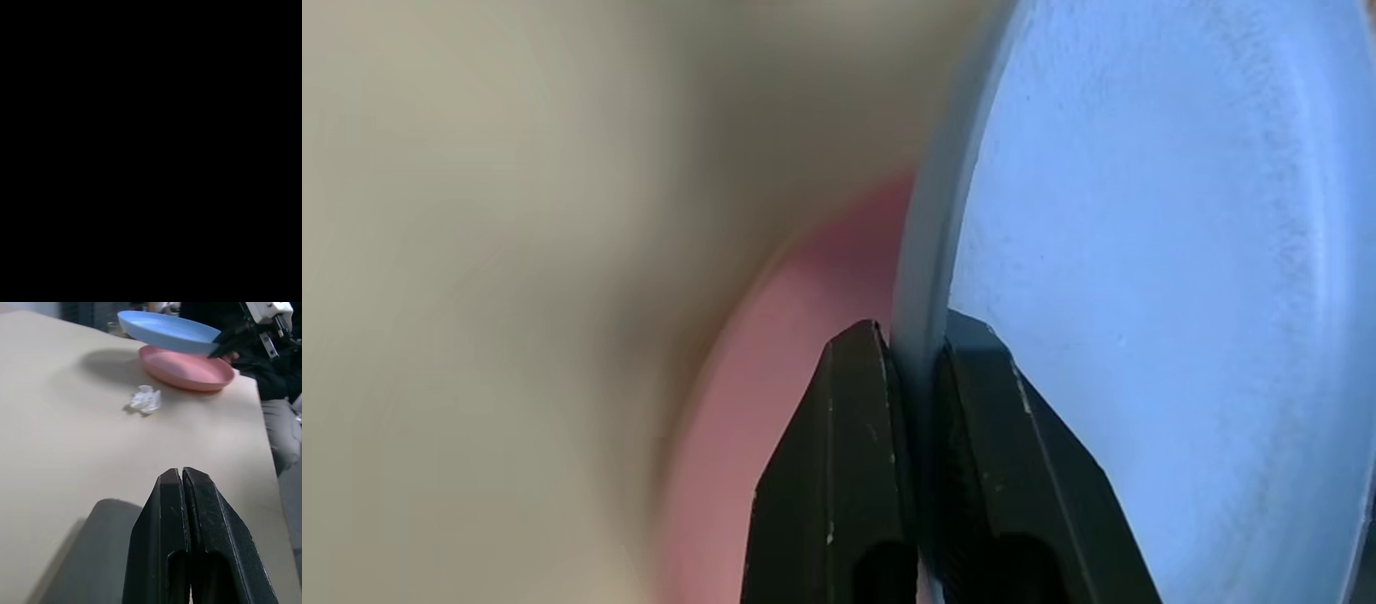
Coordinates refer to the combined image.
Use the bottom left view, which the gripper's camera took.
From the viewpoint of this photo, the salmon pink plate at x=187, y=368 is 503 mm away.
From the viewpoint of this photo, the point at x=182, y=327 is 479 mm away.
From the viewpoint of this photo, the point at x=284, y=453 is 847 mm away.
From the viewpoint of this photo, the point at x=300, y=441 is 887 mm away.
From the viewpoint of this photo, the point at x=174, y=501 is 70 mm away.
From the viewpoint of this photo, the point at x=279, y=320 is 331 mm away.
